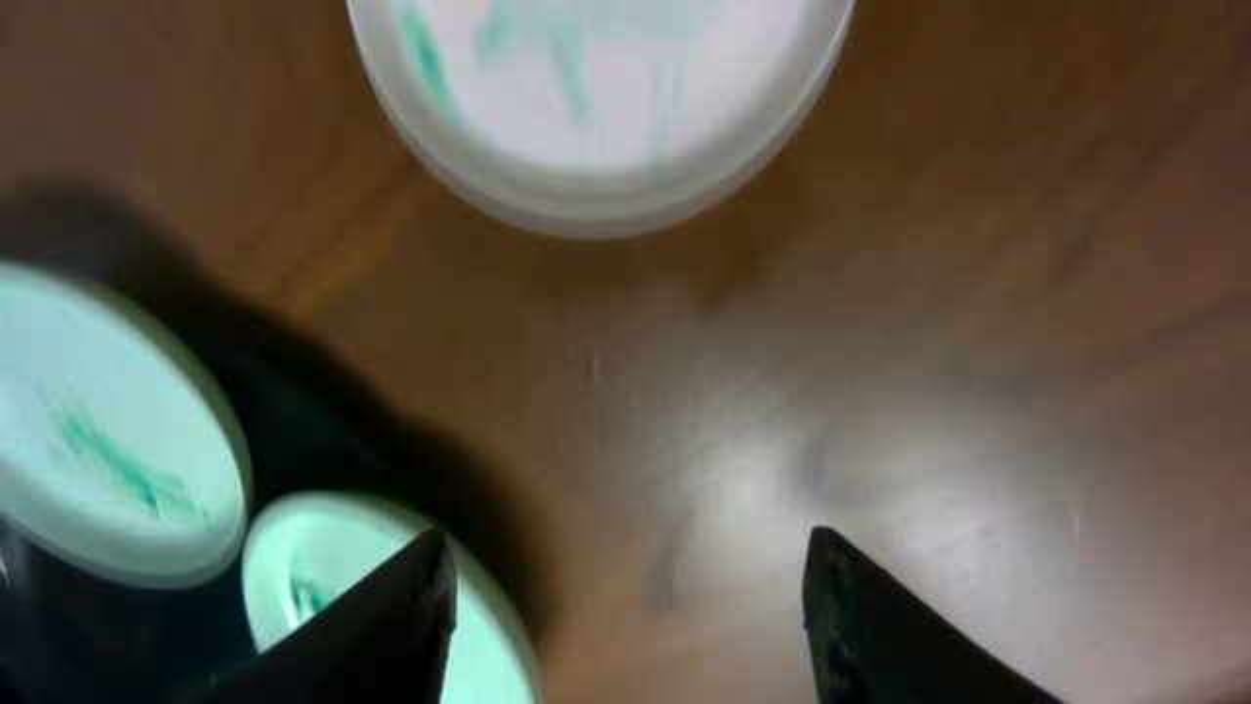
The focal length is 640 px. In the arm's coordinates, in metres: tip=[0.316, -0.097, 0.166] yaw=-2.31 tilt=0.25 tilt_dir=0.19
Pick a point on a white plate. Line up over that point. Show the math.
White plate: at (124, 452)
Where the gripper would land: (710, 319)
Offset right in the image ≈ -0.309 m
Offset up in the image ≈ -0.087 m
Image right, in the arm's axes = (cos(yaw), sin(yaw)) = (cos(-2.31), sin(-2.31)) = (-0.674, -0.739)
Image up, in the arm's axes = (-sin(yaw), cos(yaw)) = (0.739, -0.674)
Move = offset right * image right + offset up * image up = -0.309 * (-0.674, -0.739) + (-0.087) * (0.739, -0.674) = (0.144, 0.287) m
Goal = tip + move = (0.316, -0.097) + (0.144, 0.287) = (0.460, 0.190) m
Distance to move = sqrt(0.144^2 + 0.287^2) = 0.321 m
Lined up already (within 0.02 m)? 0.321 >= 0.02, so no
